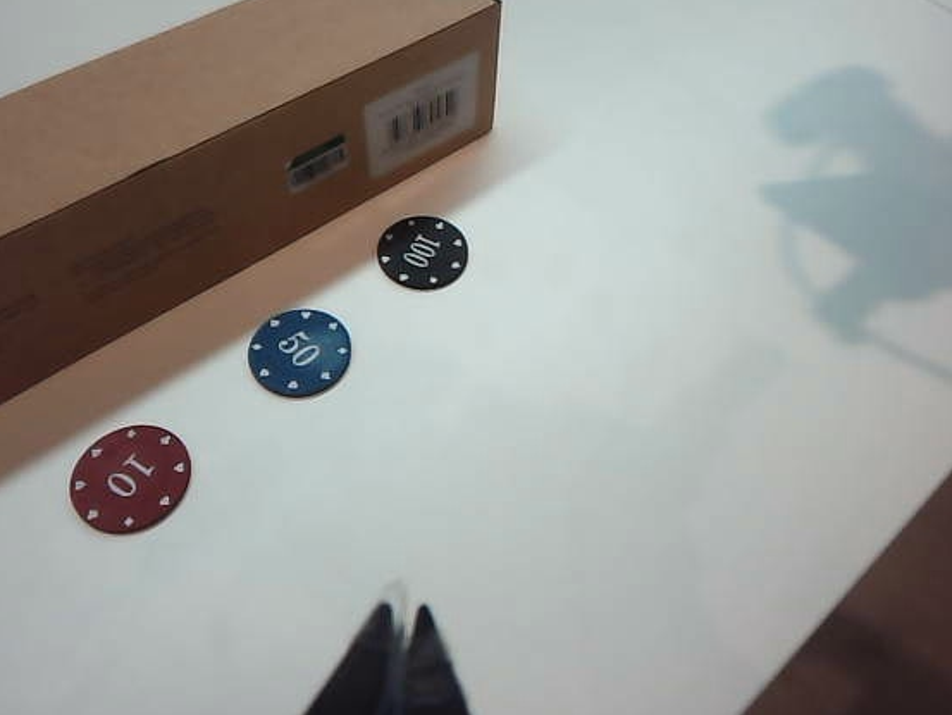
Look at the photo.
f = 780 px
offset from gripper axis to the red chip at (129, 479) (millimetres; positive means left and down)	[110, 96]
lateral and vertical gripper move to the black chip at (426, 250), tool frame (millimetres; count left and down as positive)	[14, 54]
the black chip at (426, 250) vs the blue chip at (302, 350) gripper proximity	blue chip
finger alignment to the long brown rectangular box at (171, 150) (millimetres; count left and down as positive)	[96, -2]
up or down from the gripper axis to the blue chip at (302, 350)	down
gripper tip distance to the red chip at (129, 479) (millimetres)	203
